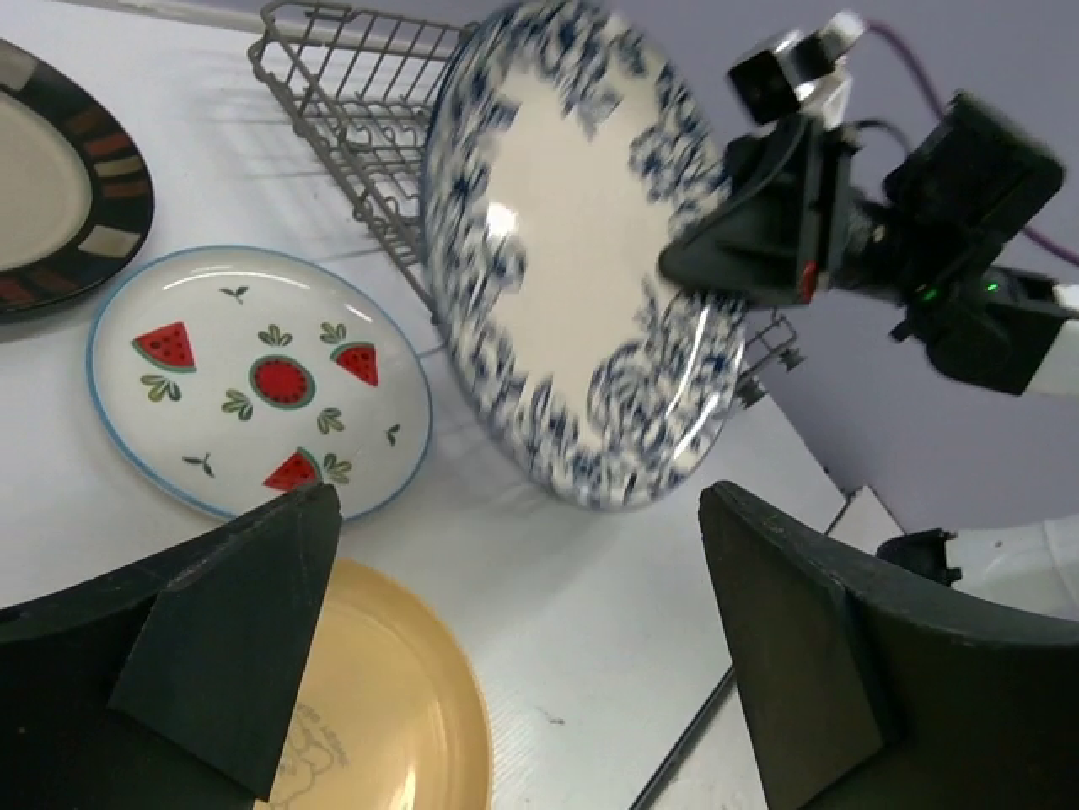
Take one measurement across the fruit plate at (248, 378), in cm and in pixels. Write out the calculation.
Real size ≈ 20.7 cm
Edge pixels: (90, 383), (425, 383)
Size in pixels = 425 - 90 = 335 px
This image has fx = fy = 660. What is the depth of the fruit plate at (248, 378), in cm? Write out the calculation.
Distance = focal length × real size / size in pixels = 660 × 20.7 / 335 = 40.8 cm
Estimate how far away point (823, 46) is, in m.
0.36
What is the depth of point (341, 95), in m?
0.62
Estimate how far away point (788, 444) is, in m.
0.79
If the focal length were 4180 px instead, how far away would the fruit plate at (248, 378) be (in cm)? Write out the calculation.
Distance = focal length × real size / size in pixels = 4180 × 20.7 / 335 = 258.3 cm
